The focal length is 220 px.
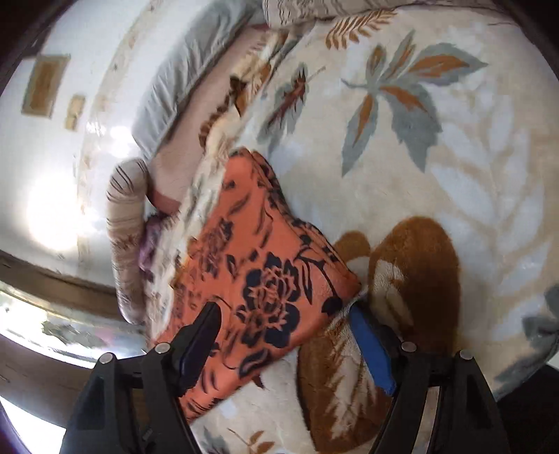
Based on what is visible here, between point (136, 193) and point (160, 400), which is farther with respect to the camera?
point (136, 193)

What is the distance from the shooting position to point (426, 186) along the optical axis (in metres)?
0.091

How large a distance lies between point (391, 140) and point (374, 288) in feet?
0.303

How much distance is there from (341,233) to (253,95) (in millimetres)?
385

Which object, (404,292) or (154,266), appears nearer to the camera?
(404,292)

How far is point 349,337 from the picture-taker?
0.349ft

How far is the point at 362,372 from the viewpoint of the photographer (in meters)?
0.093

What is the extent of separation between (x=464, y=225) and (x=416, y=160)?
4.7cm

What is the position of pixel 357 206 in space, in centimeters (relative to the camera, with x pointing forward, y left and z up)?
(12.6, -4.7, 2.3)

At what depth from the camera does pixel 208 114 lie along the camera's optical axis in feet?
1.380

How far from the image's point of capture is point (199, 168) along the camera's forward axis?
53.2 centimetres

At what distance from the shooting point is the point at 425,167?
0.303 ft

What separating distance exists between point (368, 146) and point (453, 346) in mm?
129

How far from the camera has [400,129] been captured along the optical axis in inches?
4.23

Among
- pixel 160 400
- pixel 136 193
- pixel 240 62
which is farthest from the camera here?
pixel 136 193

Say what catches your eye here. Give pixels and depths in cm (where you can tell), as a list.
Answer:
- blanket [454,192]: 7.8 cm
- garment [252,265]

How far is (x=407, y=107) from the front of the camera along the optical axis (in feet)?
0.341

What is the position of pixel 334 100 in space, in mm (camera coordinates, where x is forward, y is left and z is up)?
(167, -50, 137)
